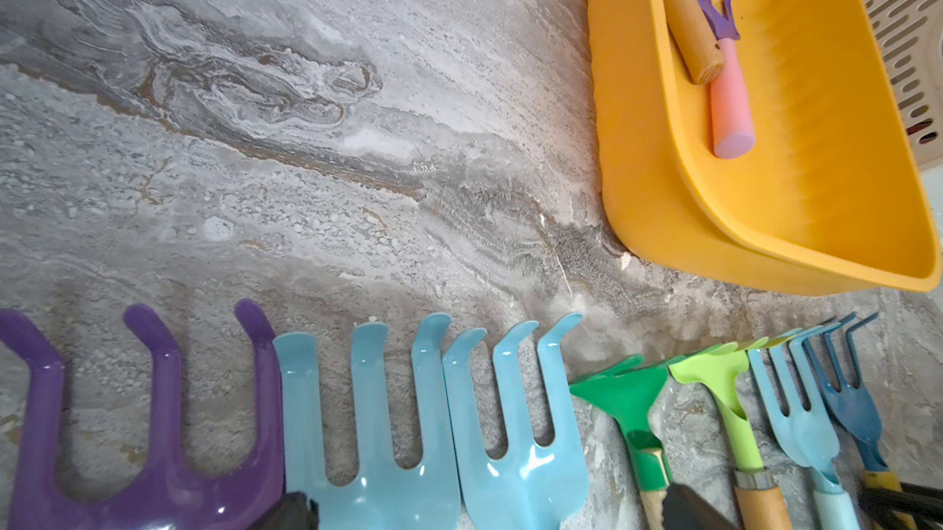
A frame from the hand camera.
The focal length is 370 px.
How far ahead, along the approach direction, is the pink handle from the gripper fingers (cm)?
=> roughly 23.3 cm
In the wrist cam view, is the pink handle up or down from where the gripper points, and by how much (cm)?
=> 7.9 cm up
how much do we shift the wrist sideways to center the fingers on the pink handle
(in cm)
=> 18.0 cm to the right
